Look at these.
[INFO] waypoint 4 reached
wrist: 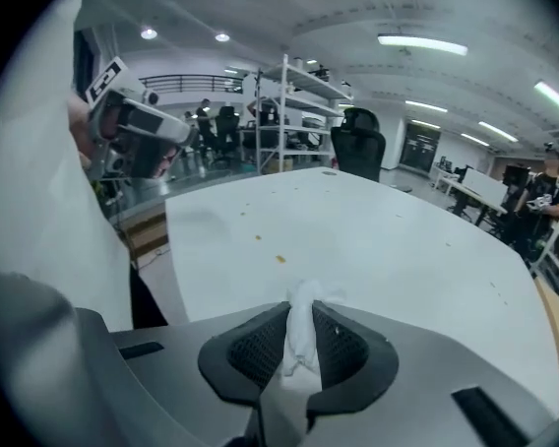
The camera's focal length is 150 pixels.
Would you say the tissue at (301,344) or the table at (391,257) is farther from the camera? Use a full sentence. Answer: Between the table at (391,257) and the tissue at (301,344), the one that lies farther from the camera is the table.
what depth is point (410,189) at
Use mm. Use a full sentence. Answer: In camera coordinates, point (410,189) has a depth of 896 mm.
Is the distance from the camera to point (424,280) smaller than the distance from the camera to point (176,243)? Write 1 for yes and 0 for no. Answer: 1
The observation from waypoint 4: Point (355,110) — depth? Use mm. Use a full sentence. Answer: The distance from the camera to point (355,110) is 738 mm.
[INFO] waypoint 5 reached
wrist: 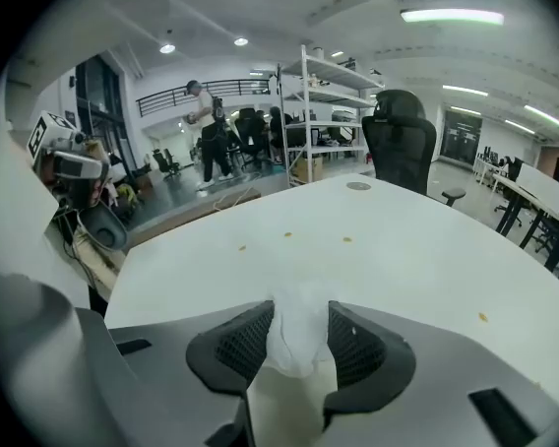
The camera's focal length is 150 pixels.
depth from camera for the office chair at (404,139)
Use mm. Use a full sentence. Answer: From where the picture was taken, the office chair at (404,139) is about 496 mm away.
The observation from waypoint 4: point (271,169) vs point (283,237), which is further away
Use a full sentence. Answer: From the camera's viewpoint, the farther of point (271,169) and point (283,237) is point (271,169).
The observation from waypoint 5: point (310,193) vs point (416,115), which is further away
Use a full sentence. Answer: Between point (310,193) and point (416,115), the one lying at greater depth is point (416,115).
